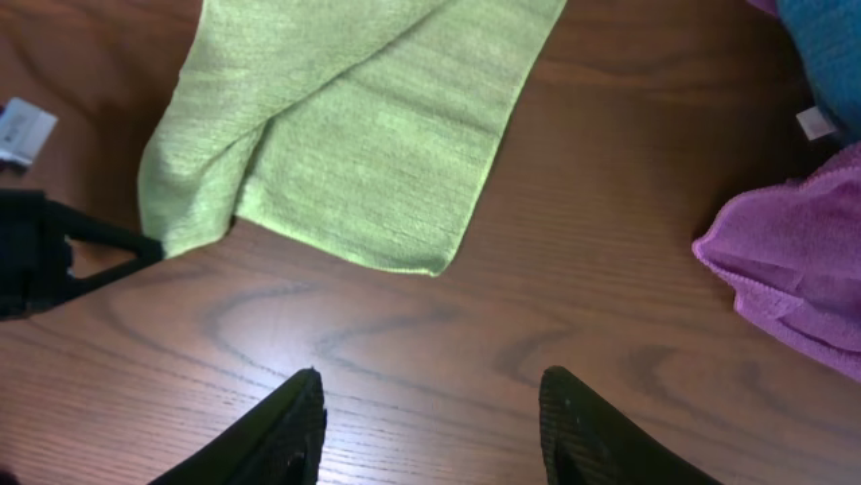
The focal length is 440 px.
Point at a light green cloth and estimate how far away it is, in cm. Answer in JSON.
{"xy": [327, 136], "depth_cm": 33.8}
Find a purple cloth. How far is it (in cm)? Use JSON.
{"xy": [778, 247], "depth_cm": 28.5}
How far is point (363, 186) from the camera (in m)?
0.333
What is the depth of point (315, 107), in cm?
33.9
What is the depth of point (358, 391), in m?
0.335
